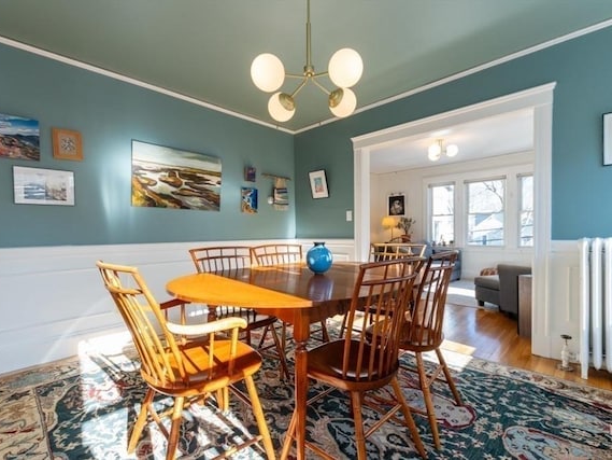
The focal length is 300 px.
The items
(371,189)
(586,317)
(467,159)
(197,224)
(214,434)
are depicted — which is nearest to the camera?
(214,434)

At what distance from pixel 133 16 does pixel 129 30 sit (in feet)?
0.62

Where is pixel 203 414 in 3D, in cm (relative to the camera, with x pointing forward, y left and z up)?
(170, 57, -102)

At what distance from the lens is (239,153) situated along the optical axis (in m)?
3.82

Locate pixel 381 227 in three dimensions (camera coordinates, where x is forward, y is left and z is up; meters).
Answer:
(7.68, -1.91, 0.05)

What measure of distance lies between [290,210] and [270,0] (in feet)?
8.96

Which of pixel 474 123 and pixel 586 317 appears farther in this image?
pixel 474 123

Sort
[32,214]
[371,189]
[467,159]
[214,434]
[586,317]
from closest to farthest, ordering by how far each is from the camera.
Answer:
[214,434] → [586,317] → [32,214] → [467,159] → [371,189]

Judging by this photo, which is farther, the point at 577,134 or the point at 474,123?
the point at 474,123

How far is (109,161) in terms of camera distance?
281cm

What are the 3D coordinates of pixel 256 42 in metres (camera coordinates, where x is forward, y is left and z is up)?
(2.35, 0.38, 1.44)

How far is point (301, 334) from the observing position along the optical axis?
1199 millimetres

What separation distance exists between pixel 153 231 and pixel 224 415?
205cm

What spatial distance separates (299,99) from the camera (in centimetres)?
336

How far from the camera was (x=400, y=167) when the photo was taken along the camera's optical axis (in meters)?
6.89

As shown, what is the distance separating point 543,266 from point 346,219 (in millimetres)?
2050

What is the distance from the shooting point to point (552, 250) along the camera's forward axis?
7.73 feet

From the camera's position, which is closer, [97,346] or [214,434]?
[214,434]

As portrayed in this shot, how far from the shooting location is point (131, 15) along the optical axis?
6.80ft

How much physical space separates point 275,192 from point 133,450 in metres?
3.18

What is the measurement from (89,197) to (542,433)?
3.54 metres

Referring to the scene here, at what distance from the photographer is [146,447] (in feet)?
4.74

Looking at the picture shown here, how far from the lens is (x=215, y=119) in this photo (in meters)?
3.60
